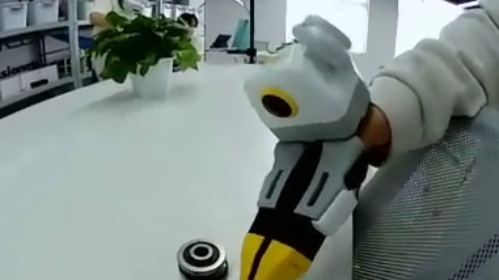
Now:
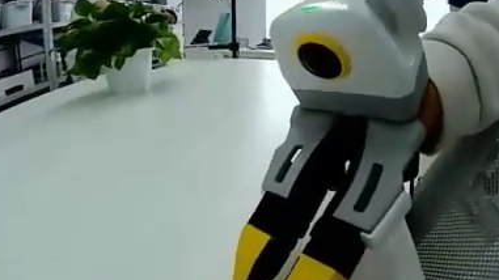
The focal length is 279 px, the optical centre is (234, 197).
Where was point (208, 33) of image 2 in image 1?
[227, 38]
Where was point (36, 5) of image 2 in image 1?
[61, 3]
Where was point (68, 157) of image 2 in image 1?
[102, 151]
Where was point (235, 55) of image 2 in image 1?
[252, 60]
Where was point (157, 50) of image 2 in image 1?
[177, 60]
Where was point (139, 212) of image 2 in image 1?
[158, 192]
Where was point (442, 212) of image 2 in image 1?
[382, 205]
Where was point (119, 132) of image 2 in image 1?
[144, 133]
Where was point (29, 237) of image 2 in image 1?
[77, 206]
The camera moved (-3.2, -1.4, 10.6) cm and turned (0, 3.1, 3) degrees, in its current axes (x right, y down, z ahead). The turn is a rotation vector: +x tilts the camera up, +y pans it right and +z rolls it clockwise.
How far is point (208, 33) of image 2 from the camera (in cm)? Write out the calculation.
In image 1: (227, 38)
Lens distortion: too large to triangulate
Depth by eye ≈ 183.9 cm
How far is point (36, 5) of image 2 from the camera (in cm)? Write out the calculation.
In image 1: (61, 3)
Lens distortion: too large to triangulate
Depth by eye ≈ 149.8 cm
